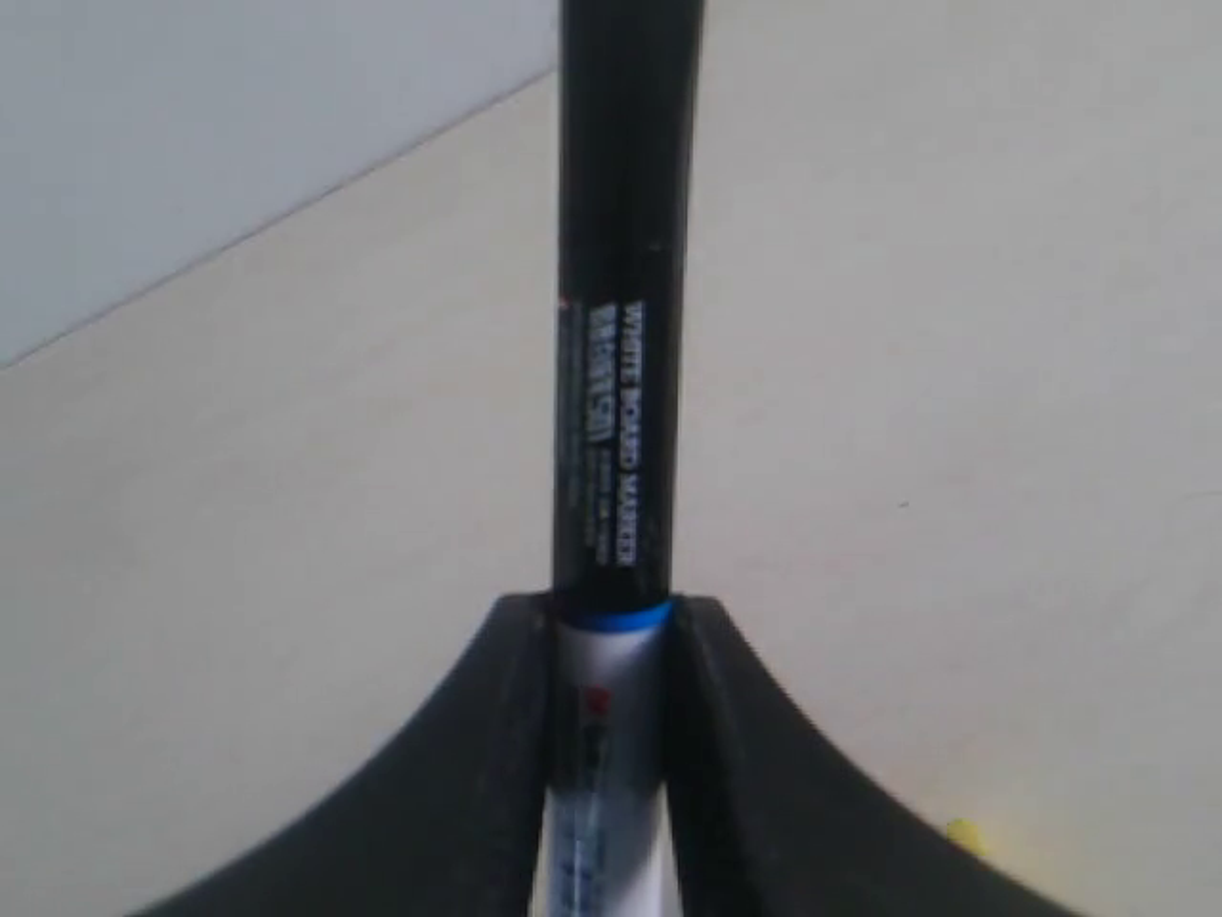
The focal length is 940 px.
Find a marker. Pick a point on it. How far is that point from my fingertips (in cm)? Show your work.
Where the fingertips would meet: pixel (620, 666), depth ~ 12.0 cm
Marker: pixel (631, 52), depth ~ 9.0 cm
Ahead = object depth - fingertip depth = 9.0 - 12.0 = -3.0 cm
Right of the fingertips ~ 0.1 cm
Down from the fingertips ~ -6.6 cm
Straight-line distance = sqrt(ahead**2 + right**2 + down**2) = sqrt((-3.0)**2 + 0.1**2 + (-6.6)**2) = 7.3 cm
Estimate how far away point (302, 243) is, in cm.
51.9
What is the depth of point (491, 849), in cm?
6.6
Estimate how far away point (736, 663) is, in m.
0.10
